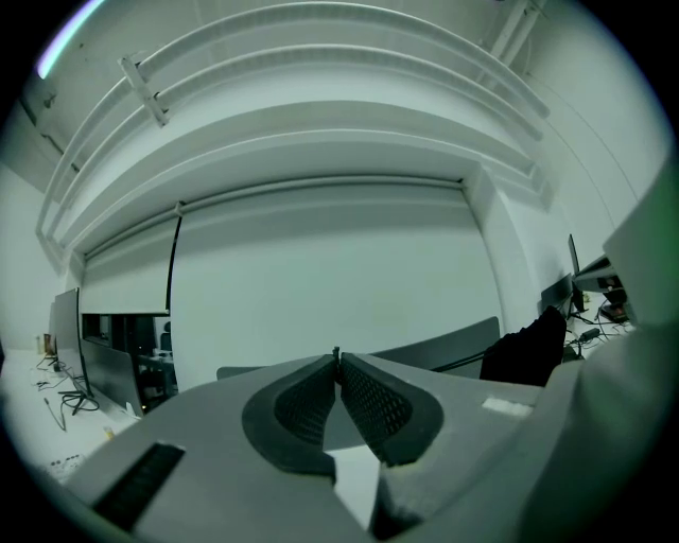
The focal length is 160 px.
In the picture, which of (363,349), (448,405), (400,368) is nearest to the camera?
(448,405)

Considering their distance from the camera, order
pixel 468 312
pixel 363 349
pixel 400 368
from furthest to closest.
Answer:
pixel 468 312 → pixel 363 349 → pixel 400 368

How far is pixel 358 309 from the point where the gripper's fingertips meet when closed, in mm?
517

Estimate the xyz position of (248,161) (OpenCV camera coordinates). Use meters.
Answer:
(-0.408, -0.498, 0.578)

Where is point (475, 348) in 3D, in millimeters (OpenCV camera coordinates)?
(385, 215, 351)

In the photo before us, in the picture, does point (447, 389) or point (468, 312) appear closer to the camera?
point (447, 389)

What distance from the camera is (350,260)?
662mm

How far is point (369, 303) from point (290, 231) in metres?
0.456

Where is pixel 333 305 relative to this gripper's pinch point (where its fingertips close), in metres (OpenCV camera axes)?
(-0.033, 0.075, 0.502)

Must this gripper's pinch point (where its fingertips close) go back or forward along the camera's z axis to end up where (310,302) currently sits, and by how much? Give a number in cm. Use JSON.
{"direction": "forward", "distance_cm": 49.9}

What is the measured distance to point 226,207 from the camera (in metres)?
0.691

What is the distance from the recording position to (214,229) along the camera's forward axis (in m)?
0.657

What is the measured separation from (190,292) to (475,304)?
1.368 metres

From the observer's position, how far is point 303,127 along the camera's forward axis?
2.027 ft

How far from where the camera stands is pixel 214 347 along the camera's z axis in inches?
21.00

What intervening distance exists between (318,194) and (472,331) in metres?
0.817

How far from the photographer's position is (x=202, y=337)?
0.536 metres

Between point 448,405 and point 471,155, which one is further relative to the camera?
point 471,155

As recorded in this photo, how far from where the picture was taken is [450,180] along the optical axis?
0.820m

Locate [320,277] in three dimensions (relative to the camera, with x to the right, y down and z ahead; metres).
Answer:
(-0.076, 0.018, 0.636)

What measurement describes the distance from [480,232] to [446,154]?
49.3cm

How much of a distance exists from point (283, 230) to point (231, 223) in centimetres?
27.6

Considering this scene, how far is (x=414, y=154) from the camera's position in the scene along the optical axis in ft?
2.137

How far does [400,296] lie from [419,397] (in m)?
0.632

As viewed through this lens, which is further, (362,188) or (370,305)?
(362,188)

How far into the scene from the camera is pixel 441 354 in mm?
342

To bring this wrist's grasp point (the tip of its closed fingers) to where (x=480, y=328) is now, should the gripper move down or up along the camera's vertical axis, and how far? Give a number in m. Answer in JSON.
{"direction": "down", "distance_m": 0.107}
